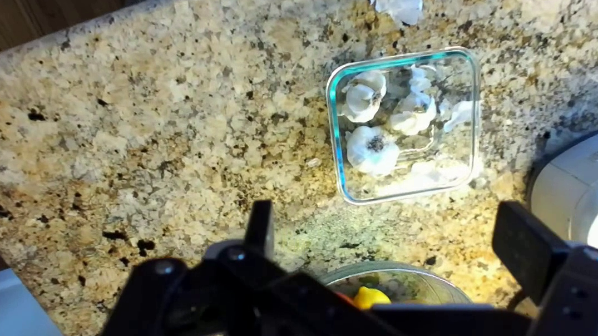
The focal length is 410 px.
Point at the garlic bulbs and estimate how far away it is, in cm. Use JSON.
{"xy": [366, 156], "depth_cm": 47.5}
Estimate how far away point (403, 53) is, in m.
0.475
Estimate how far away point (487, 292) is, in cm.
64.0
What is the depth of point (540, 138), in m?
0.537
